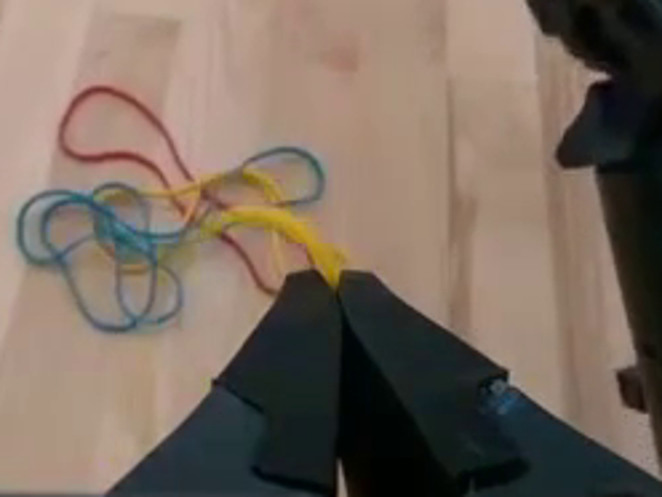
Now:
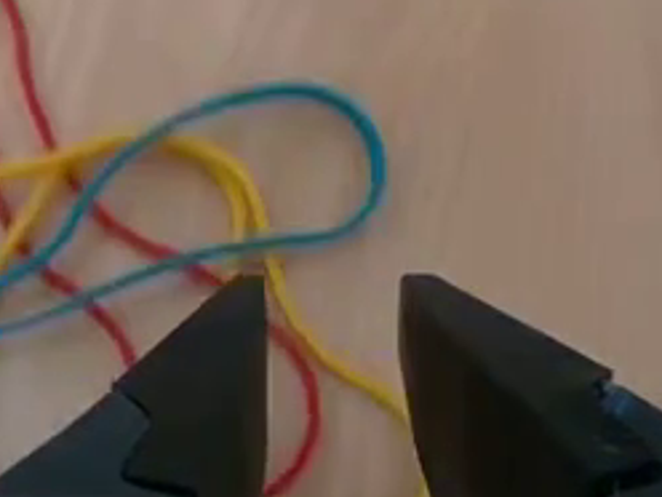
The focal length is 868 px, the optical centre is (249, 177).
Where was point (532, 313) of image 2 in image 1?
[384, 218]
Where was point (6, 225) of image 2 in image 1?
[182, 210]
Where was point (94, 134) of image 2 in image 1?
[207, 174]
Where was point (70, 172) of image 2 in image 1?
[203, 189]
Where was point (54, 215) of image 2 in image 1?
[201, 205]
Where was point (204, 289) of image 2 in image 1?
[263, 224]
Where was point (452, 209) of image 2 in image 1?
[350, 186]
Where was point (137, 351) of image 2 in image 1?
[243, 248]
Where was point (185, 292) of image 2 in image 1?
[255, 227]
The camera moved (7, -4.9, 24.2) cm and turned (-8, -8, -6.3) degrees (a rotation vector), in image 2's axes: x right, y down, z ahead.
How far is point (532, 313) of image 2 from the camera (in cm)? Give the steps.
Same point in image 1: (384, 218)
Lens distortion: small
Without the rotation = (384, 218) rotated by (8, 8, 6.3) degrees = (513, 118)
Parallax in y = 118 - 313 = -195 px
Pixels from centre = 118 - 177 = -59 px
Depth = (focal length · move down - pixels from centre · move ahead) / parallax = (868 · (-4.9) - (-59) · 24.2) / (-195) = (-4253.2 - (-1427.8)) / (-195) = -2825.4 / (-195) = 14.5 cm
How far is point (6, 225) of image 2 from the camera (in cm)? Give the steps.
Same point in image 1: (182, 210)
Lens distortion: small
Without the rotation = (182, 210) rotated by (8, 8, 6.3) degrees = (307, 88)
Parallax in x = 307 - 6 = 301 px
Pixels from centre = 307 - 249 = 58 px
Depth = (focal length · move right - pixels from centre · move ahead) / parallax = (868 · 7 - 58 · 24.2) / 301 = (6076 - 1403.6) / 301 = 4672.4 / 301 = 15.5 cm
